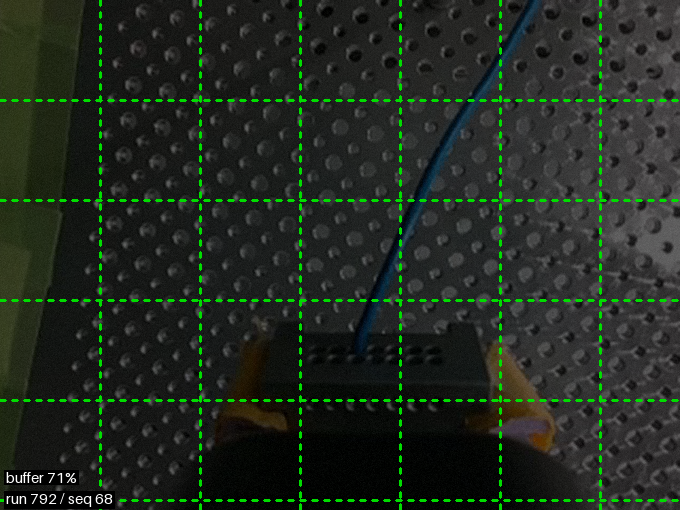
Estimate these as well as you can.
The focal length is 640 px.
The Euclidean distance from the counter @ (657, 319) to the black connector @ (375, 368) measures 291 millimeters.
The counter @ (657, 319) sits 354 millimeters from the camera.
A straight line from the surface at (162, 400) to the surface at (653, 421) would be 290 millimeters long.
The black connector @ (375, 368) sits 119 millimeters from the camera.
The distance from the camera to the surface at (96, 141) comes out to 378 millimeters.
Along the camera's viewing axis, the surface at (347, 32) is 356 millimeters out.
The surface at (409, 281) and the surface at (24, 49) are 256 millimeters apart.
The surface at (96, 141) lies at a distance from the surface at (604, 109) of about 286 millimeters.
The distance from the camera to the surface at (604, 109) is 346 millimeters.
